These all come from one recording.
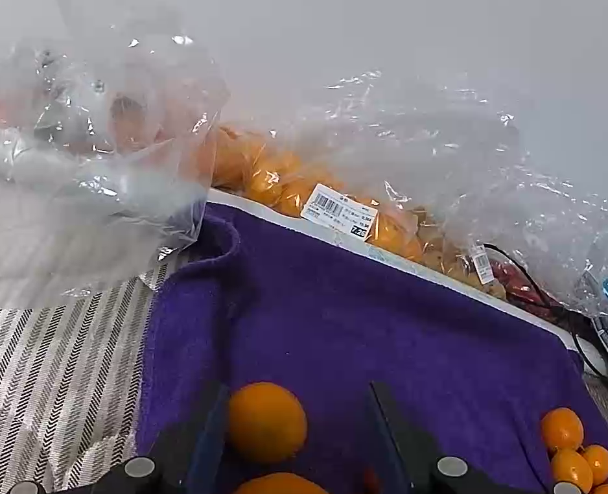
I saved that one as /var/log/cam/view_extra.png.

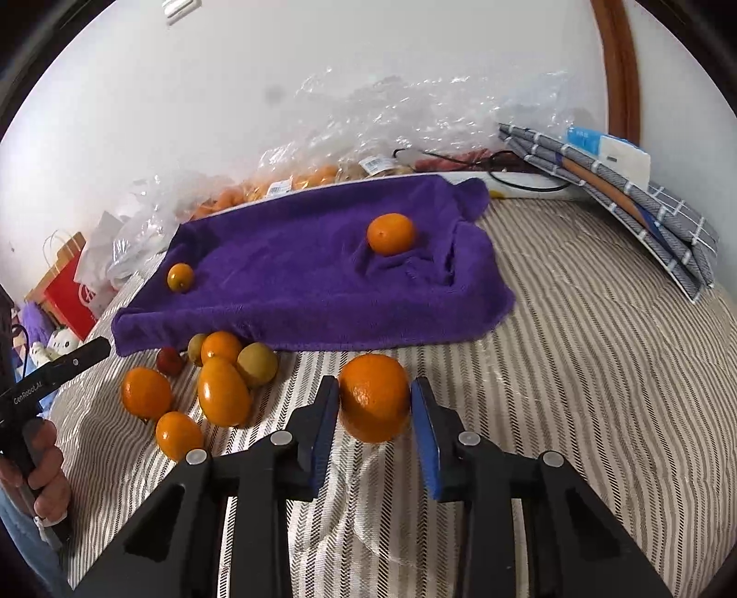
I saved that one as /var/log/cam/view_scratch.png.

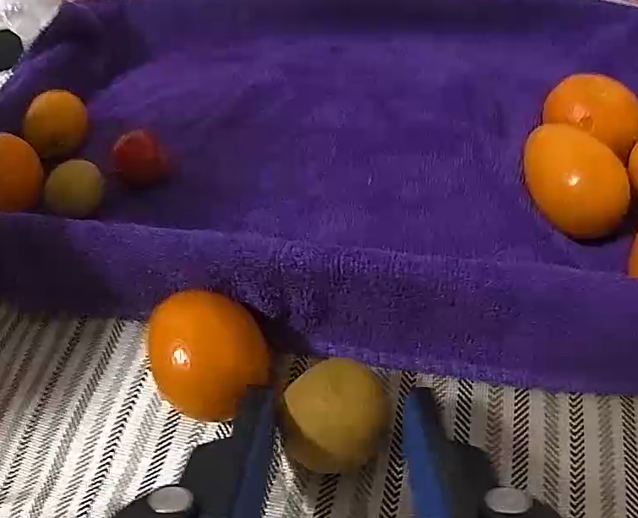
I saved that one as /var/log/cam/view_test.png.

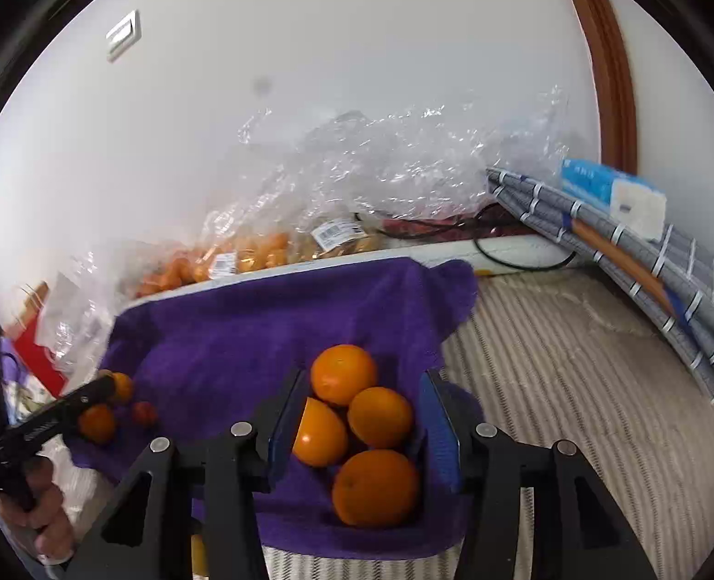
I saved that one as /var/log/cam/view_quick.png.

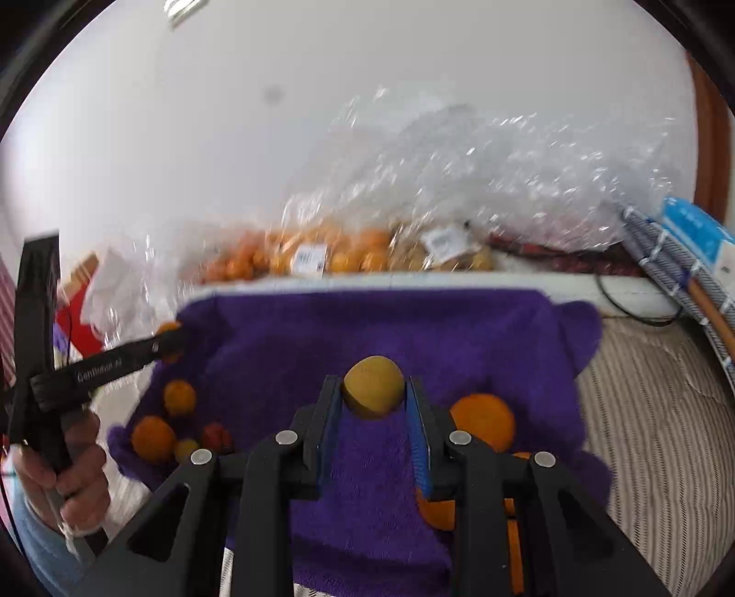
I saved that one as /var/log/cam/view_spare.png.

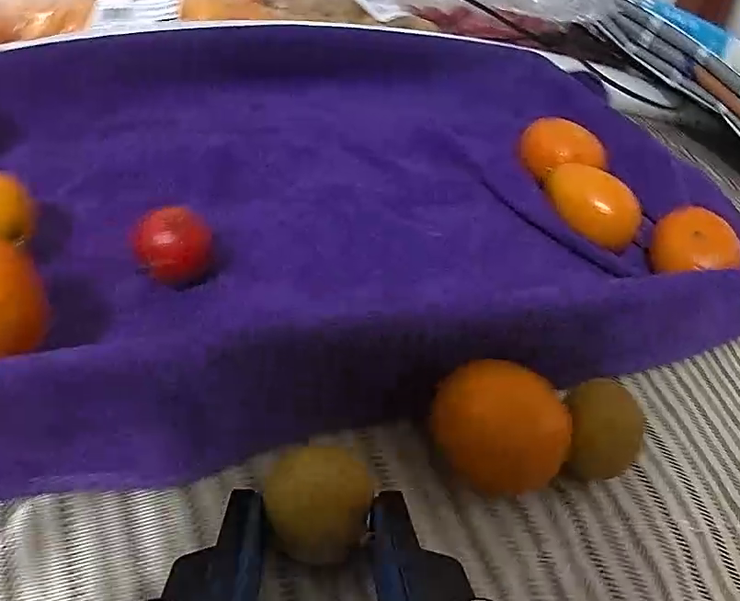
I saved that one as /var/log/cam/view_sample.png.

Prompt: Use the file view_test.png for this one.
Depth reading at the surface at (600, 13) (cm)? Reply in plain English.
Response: The estimated depth of the surface at (600, 13) from the camera is 22.3 cm.

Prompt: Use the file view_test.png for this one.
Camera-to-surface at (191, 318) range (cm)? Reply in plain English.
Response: The surface at (191, 318) sits 12.6 cm from the camera.

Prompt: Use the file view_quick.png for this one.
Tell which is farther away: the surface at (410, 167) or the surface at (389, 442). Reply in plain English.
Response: Between the surface at (389, 442) and the surface at (410, 167), the one that lies farther from the camera is the surface at (410, 167).

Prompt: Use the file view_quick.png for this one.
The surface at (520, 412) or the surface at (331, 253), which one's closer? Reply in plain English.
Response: Of the surface at (520, 412) and the surface at (331, 253), the one nearer the lens is the surface at (520, 412).

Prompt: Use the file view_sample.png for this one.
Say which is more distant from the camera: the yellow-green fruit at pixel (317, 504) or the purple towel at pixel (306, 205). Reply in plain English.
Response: Of the yellow-green fruit at pixel (317, 504) and the purple towel at pixel (306, 205), the more distant from the viewpoint is the purple towel.

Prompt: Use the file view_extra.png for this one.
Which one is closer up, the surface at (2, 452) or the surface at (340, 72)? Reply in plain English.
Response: Of the surface at (2, 452) and the surface at (340, 72), the one in front from the camera's view is the surface at (2, 452).

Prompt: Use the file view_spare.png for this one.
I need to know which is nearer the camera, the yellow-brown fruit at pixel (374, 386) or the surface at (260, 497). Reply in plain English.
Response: Comparing the yellow-brown fruit at pixel (374, 386) with the surface at (260, 497), the nearer to the camera is the surface at (260, 497).

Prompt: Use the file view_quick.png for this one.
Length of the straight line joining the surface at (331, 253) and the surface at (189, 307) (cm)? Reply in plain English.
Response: The real-world distance between the surface at (331, 253) and the surface at (189, 307) is approximately 17.4 cm.

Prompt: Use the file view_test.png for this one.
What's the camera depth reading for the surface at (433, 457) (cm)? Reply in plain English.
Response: Relative to the camera, the surface at (433, 457) sits at a depth of 9.0 cm.

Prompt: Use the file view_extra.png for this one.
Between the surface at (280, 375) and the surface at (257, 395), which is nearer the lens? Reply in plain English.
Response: Of the surface at (257, 395) and the surface at (280, 375), the lower depth value goes to the surface at (257, 395).

